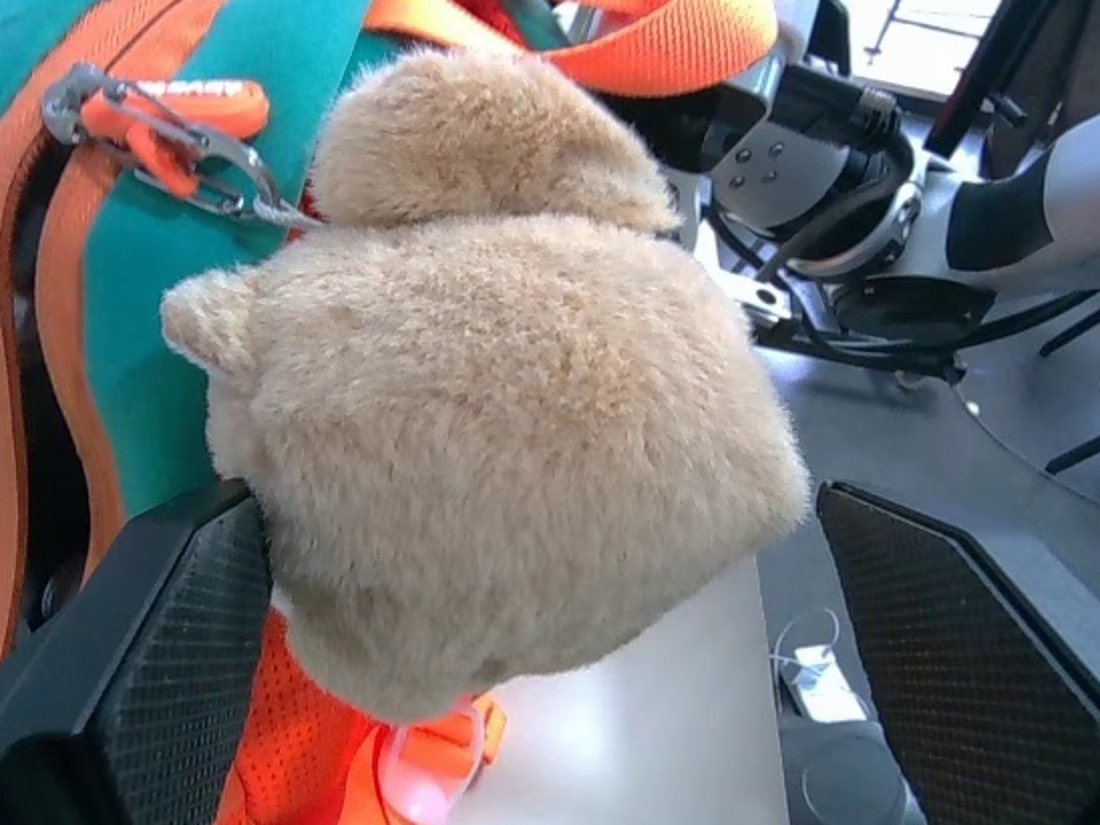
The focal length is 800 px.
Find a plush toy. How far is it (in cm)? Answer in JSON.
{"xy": [495, 411], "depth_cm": 8.7}
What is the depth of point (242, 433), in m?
0.095
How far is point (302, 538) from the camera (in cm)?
9.4
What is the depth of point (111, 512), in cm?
12.4
